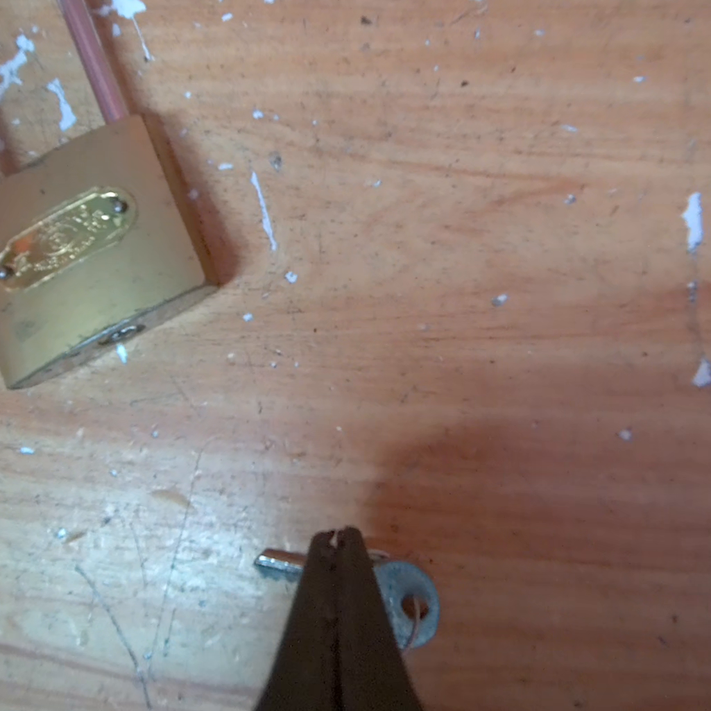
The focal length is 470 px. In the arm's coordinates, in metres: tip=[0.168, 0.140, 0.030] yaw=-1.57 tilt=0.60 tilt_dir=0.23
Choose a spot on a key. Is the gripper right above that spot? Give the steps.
Key: at (426, 587)
Where the gripper would land: (344, 516)
Error right in the image: about 0.019 m
Error up in the image: about -0.014 m
Image right, in the arm's axes = (cos(yaw), sin(yaw)) = (cos(-1.57), sin(-1.57)) = (0.001, -1.000)
Image up, in the arm's axes = (-sin(yaw), cos(yaw)) = (1.000, 0.001)
Move = error right * image right + error up * image up = 0.019 * (0.001, -1.000) + (-0.014) * (1.000, 0.001) = (-0.014, -0.019) m
Goal = tip + move = (0.168, 0.140) + (-0.014, -0.019) = (0.154, 0.121) m
Length of the move = sqrt((-0.014)^2 + (-0.019)^2) = 0.024 m
Lined up (within 0.02 m)? 0.024 >= 0.02, so no
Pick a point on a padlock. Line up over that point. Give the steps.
Padlock: at (83, 246)
Where the gripper would land: (344, 516)
Error right in the image: about -0.061 m
Error up in the image: about 0.062 m
Image right, in the arm's axes = (cos(yaw), sin(yaw)) = (cos(-1.57), sin(-1.57)) = (0.001, -1.000)
Image up, in the arm's axes = (-sin(yaw), cos(yaw)) = (1.000, 0.001)
Move = error right * image right + error up * image up = -0.061 * (0.001, -1.000) + 0.062 * (1.000, 0.001) = (0.062, 0.061) m
Goal = tip + move = (0.168, 0.140) + (0.062, 0.061) = (0.230, 0.201) m
Length of the move = sqrt(0.062^2 + 0.061^2) = 0.087 m
Lined up before moving (within 0.02 m)? 0.087 >= 0.02, so no
